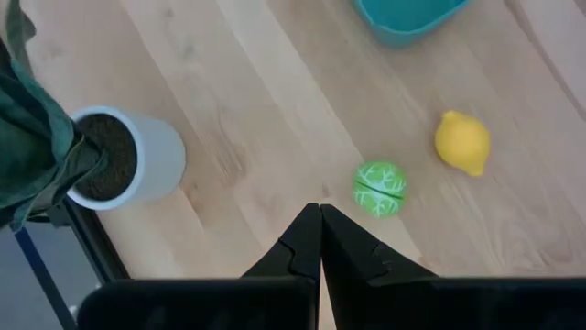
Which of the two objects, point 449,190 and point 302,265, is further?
point 449,190

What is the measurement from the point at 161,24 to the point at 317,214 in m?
0.339

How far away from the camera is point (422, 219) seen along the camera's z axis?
292 millimetres

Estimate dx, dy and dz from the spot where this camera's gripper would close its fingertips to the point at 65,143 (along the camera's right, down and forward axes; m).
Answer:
(-0.150, -0.034, 0.069)

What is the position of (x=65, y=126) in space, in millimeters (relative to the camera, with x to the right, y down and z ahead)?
(-134, -24, 170)

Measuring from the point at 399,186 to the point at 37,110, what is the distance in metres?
0.275

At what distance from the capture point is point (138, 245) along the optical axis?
343 millimetres

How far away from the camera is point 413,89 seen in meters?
0.291

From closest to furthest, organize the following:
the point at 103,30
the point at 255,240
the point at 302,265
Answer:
the point at 302,265 < the point at 255,240 < the point at 103,30

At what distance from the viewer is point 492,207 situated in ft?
0.922

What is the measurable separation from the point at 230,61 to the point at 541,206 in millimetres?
340

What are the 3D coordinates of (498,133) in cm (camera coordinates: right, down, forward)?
(19.3, -3.3, 27.9)

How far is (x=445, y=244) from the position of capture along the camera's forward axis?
288mm

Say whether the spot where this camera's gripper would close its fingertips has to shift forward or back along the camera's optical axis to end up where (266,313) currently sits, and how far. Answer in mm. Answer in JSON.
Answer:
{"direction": "back", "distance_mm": 74}

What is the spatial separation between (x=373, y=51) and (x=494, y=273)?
246mm

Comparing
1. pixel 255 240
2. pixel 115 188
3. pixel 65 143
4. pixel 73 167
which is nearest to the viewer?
pixel 65 143

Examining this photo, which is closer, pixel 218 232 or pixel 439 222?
pixel 439 222

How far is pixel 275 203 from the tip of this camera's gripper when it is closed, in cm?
21.0

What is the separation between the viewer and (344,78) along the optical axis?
302 millimetres

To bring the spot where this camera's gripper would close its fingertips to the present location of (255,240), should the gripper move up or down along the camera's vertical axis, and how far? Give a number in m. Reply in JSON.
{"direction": "down", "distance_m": 0.059}

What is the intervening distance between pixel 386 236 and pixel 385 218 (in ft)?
0.061

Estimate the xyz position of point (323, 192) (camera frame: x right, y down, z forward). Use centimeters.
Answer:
(2.9, 2.6, 30.8)

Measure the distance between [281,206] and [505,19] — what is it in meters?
0.282

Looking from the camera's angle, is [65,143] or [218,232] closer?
[65,143]

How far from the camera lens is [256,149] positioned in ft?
1.047

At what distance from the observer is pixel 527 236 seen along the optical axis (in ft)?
0.904

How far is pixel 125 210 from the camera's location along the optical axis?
0.346 m
